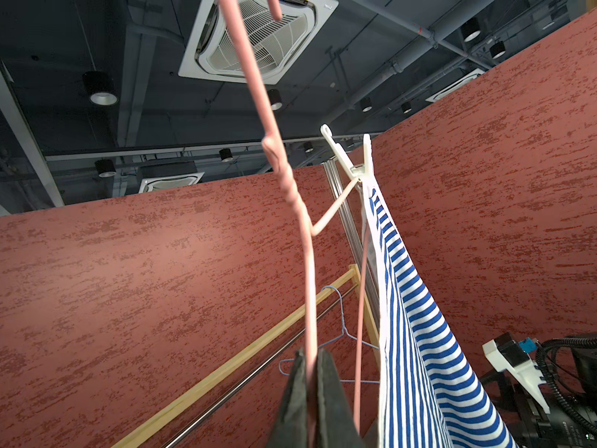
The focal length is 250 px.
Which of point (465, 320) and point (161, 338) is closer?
point (161, 338)

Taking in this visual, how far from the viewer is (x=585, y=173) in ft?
1.707

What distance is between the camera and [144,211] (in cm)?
61.5

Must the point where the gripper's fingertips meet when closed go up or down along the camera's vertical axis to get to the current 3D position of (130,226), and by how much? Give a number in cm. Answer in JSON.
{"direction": "up", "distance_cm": 4.4}

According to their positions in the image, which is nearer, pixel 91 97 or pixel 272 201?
pixel 272 201

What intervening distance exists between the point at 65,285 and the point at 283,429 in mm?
636

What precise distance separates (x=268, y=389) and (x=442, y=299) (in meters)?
0.620

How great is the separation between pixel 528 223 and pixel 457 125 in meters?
0.304

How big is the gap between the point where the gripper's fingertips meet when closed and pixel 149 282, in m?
0.608

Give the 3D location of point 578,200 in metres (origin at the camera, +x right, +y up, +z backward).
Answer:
(0.644, 0.050, -0.537)

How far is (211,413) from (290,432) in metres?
0.364

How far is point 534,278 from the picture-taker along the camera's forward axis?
63.0 centimetres

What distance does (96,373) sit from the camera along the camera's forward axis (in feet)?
1.692

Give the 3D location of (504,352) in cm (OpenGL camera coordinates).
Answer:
(29.8, -17.3, -34.5)

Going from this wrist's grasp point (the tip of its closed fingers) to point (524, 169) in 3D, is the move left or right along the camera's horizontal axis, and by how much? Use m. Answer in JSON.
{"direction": "right", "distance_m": 0.561}

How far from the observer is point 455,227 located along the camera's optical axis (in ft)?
2.449

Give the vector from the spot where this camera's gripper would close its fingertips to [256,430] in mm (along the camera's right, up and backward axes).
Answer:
(-114, -463, -581)

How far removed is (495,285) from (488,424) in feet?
2.237

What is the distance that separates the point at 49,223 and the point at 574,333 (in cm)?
121.2

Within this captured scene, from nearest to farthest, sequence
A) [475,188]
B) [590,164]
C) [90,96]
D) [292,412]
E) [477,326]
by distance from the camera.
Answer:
[292,412], [590,164], [475,188], [477,326], [90,96]

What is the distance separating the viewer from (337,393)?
0.240 ft

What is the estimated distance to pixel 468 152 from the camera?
0.675 meters

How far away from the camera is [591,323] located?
1.865 feet

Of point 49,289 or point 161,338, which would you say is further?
point 161,338

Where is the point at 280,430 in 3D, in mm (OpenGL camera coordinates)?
(-4, -48, -63)

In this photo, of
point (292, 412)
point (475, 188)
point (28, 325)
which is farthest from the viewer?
point (475, 188)

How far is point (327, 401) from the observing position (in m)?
0.070
